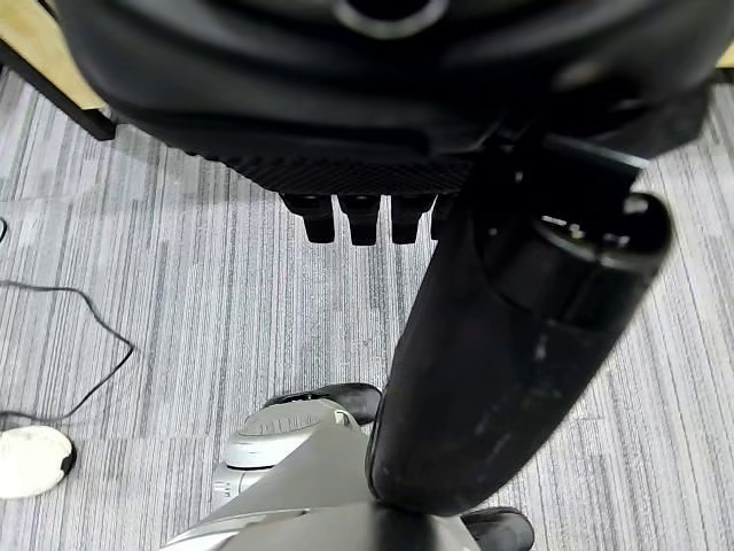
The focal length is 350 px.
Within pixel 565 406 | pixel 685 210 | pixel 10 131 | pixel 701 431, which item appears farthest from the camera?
pixel 10 131

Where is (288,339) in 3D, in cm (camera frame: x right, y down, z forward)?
(-17.4, 9.2, 62.7)

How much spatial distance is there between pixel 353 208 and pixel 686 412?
71.4 centimetres

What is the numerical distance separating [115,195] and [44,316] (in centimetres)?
27.1

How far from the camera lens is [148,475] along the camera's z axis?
1.883 ft

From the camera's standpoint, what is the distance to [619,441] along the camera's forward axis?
1.839ft

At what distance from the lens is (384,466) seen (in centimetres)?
7.8

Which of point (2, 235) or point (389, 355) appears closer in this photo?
point (389, 355)

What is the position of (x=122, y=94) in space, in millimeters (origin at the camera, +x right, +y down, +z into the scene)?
(-35, -26, 46)

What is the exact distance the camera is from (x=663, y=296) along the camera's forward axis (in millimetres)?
626

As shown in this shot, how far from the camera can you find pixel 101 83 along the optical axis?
0.04m

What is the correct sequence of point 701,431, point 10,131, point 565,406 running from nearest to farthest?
point 565,406, point 701,431, point 10,131

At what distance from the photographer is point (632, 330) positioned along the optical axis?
0.61 metres

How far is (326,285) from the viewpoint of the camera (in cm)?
65.6

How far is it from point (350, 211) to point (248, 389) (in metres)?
0.57

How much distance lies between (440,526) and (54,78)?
3.012 ft

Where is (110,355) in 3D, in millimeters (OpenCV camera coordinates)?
(-498, 122, 631)

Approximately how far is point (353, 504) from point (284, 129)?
0.10 meters

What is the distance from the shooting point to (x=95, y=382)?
619 millimetres

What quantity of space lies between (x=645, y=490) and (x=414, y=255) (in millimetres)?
526

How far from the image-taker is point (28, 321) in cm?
65.8

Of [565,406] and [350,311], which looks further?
[350,311]
